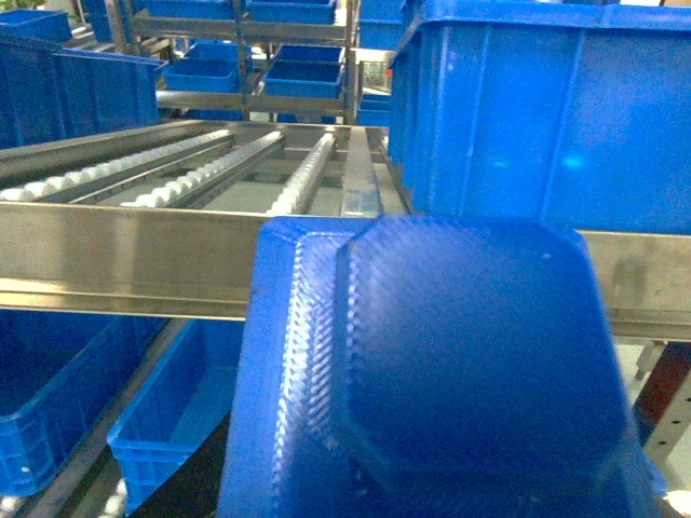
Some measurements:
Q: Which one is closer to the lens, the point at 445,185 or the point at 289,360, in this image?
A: the point at 289,360
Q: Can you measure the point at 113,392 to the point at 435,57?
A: approx. 93.4 cm
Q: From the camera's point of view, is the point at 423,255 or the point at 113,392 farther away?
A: the point at 113,392
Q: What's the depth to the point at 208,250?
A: approx. 34.8 cm
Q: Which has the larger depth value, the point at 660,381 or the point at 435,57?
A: the point at 660,381
